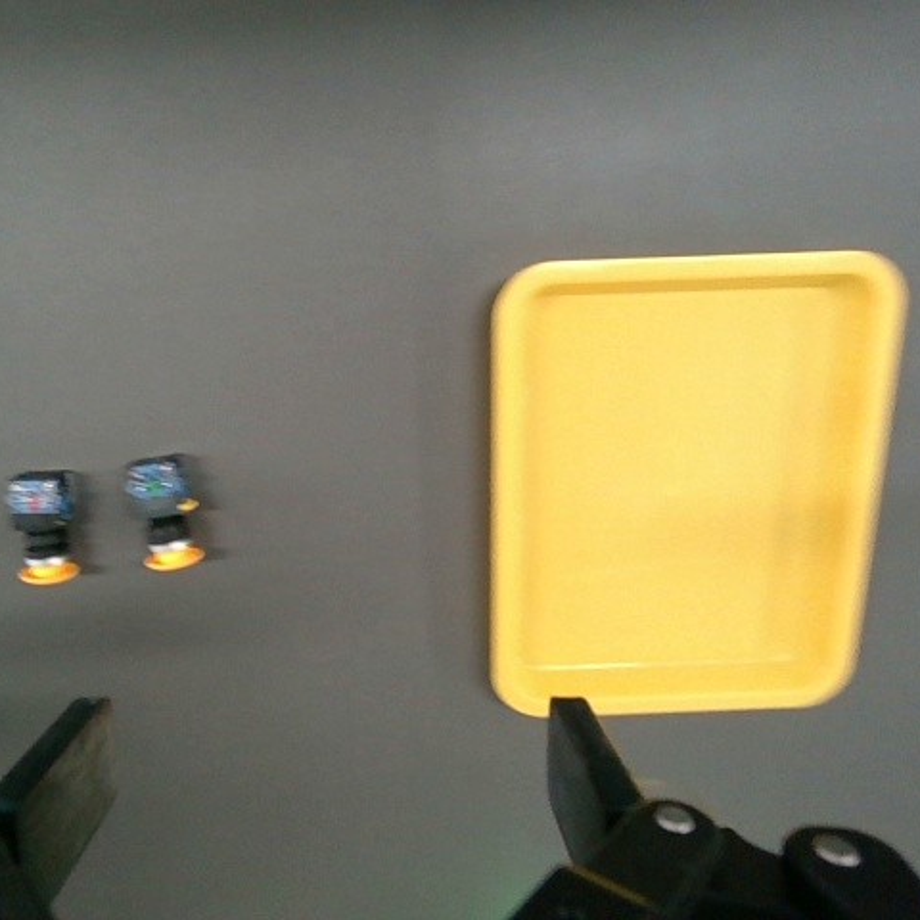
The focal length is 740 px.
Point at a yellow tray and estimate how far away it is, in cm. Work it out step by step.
Pixel: (694, 407)
Edges: (492, 481), (879, 484)
Apparent size = sqrt((879 - 492)^2 + (484 - 481)^2) = 387 px
Physical size ≈ 27.1 cm
Depth = focal length * physical size / apparent size = 740 * 27.1 / 387 = 51.8 cm
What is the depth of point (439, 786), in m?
0.613
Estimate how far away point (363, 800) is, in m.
0.618
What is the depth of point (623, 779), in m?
0.117
